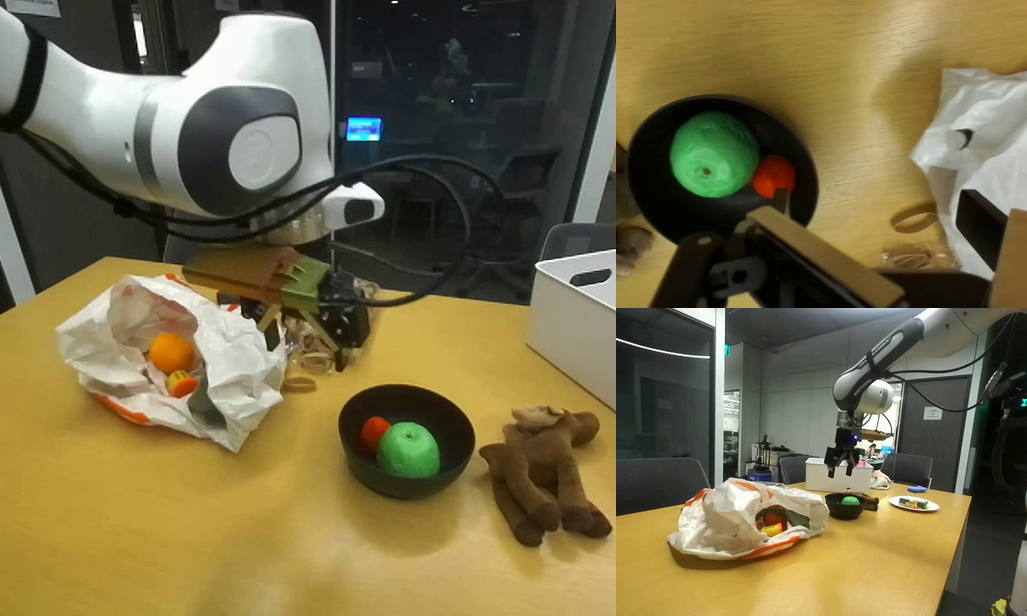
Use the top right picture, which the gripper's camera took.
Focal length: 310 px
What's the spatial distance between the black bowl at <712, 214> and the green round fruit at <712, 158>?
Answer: 10.7 cm
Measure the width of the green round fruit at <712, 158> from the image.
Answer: 7.5 cm
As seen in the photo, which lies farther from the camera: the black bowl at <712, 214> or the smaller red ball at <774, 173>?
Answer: The black bowl
